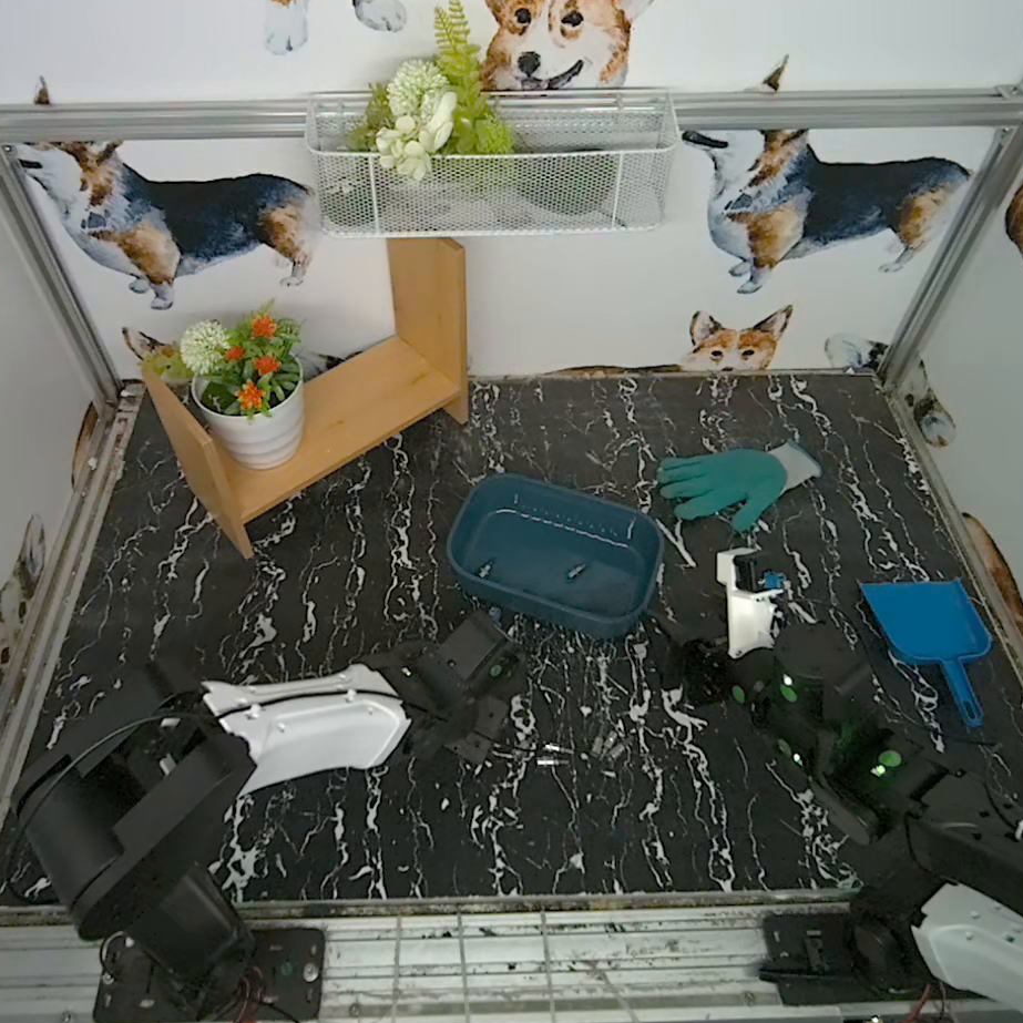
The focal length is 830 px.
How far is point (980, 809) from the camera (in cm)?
56.7
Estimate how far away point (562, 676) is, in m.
0.941
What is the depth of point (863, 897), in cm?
68.4
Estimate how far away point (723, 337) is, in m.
1.236
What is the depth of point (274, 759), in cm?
51.1
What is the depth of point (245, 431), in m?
0.971
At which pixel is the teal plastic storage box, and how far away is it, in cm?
(562, 558), 104.9 cm
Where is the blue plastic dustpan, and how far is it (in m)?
(926, 622), 0.978 m
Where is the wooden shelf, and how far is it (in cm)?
(357, 406), 113.8 cm
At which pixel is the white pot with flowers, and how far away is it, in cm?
(247, 381), 94.4 cm
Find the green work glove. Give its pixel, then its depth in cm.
(702, 486), 109.8 cm
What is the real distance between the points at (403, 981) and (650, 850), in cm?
26.3
